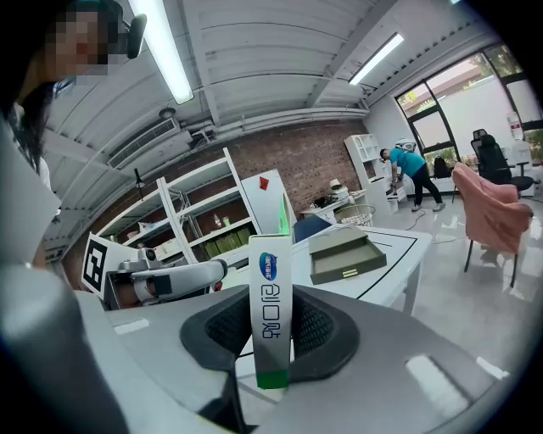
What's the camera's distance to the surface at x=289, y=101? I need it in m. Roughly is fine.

2.1 m

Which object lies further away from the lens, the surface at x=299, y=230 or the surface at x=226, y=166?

the surface at x=226, y=166

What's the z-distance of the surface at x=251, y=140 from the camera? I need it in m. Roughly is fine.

2.3 m

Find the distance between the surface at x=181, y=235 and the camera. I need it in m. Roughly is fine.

1.5 m

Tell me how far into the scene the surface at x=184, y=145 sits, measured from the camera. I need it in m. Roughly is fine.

1.8 m

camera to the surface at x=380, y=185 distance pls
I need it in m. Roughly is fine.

2.2 m

